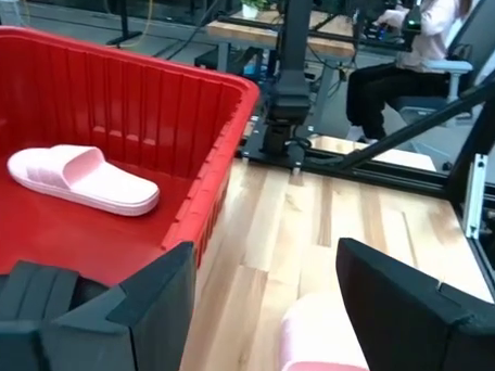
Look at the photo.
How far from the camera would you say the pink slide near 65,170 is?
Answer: 53 cm
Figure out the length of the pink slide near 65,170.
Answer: 25 cm
